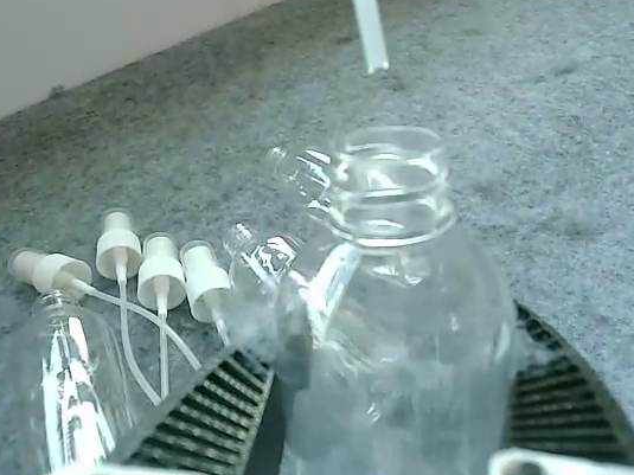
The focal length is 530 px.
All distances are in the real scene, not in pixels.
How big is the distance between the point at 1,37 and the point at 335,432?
43.4cm

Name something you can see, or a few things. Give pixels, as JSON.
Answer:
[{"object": "clear bottle", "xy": [396, 312]}, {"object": "dip tube", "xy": [366, 15]}]

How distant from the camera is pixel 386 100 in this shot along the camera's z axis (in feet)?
1.329

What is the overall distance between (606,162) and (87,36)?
411 millimetres

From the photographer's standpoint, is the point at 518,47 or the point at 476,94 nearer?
the point at 476,94

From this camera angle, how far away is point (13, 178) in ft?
1.202

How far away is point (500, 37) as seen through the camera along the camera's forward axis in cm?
47.2

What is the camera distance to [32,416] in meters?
0.230

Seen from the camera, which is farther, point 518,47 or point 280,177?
point 518,47

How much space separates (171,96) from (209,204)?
0.152 meters

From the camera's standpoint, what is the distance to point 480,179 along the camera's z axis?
1.057 ft

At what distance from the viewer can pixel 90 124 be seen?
411 mm

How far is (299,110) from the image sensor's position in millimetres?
403

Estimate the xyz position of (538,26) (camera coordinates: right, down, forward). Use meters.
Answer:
(0.201, -0.191, 0.483)

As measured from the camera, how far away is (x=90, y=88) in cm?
45.6

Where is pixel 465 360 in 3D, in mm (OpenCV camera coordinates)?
(28, 23, 101)

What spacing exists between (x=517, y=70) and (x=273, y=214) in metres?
0.246
